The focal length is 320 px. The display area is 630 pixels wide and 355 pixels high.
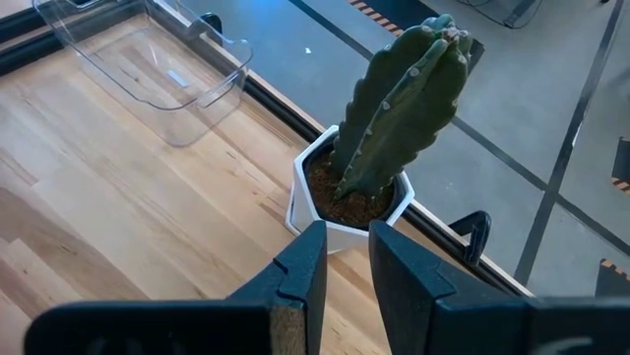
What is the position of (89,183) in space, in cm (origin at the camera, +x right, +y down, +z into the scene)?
(-31.0, 0.7, 42.3)

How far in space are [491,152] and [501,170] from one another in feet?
0.39

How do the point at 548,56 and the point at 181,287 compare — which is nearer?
the point at 181,287

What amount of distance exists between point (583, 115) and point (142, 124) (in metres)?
2.81

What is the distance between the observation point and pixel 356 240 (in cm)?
35.7

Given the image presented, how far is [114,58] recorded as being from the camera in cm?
51.6

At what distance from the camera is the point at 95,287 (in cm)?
37.4

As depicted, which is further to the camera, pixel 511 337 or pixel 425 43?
pixel 425 43

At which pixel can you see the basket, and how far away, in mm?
(148,59), 532 mm

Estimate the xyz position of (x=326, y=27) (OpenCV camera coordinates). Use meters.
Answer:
(0.036, -0.960, 2.015)

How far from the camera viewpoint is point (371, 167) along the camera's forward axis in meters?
0.31

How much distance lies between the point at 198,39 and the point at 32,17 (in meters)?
0.24

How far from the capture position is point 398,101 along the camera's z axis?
7.92 inches

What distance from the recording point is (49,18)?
490mm

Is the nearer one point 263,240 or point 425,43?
point 425,43

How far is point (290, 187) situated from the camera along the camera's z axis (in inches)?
19.51

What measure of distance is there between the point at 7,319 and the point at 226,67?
1.424 feet

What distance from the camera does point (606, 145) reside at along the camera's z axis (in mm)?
2178
